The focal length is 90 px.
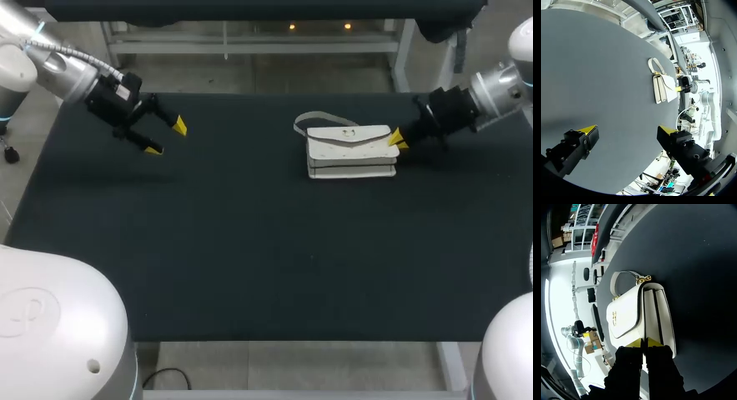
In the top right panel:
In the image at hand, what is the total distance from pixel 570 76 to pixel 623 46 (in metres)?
0.208

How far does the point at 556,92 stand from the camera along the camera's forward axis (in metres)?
0.112

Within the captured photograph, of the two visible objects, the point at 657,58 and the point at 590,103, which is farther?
the point at 657,58

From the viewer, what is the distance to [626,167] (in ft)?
0.836

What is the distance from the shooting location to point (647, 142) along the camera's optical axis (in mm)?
366

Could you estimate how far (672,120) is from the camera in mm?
670

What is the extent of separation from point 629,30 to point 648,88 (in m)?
1.861

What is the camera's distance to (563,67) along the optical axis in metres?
0.121

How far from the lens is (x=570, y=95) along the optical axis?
13.8cm

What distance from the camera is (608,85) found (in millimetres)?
216

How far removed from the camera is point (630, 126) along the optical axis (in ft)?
0.916

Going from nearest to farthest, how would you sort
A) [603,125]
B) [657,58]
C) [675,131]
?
[675,131] < [603,125] < [657,58]

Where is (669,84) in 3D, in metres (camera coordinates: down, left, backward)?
(-0.074, -0.164, -0.441)

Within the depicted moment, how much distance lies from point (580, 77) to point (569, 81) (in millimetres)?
27

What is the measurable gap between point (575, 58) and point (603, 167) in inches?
12.14

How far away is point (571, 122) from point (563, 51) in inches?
6.35

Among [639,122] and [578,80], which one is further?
[639,122]

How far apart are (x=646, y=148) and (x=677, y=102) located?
0.606 m

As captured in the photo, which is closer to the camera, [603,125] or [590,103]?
[590,103]

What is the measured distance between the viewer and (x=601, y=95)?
200 millimetres

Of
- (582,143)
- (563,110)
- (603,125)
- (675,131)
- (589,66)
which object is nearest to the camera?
(582,143)

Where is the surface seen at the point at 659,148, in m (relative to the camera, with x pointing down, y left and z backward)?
(0.326, -0.141, -0.481)

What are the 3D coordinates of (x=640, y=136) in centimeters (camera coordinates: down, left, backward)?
(15.1, -0.7, -32.0)
